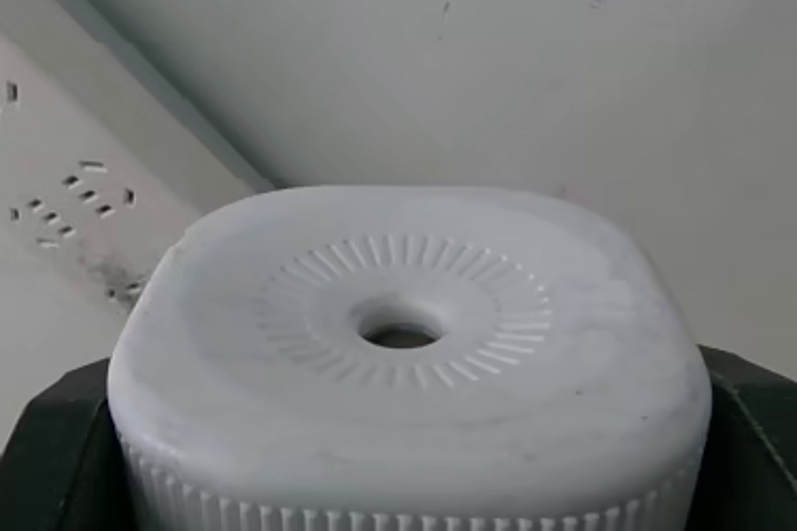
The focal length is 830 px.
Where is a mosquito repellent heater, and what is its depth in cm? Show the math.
Position in the image: (413, 408)
Edges: (129, 476), (690, 494)
Size in pixels = sqrt((690 - 129)^2 + (494 - 476)^2) = 561 px
Actual size: about 4.9 cm
Depth = focal length * actual size / size in pixels = 830 * 4.9 / 561 = 7.2 cm
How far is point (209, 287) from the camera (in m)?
0.090
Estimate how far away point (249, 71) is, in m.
0.236
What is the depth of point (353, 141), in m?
0.243
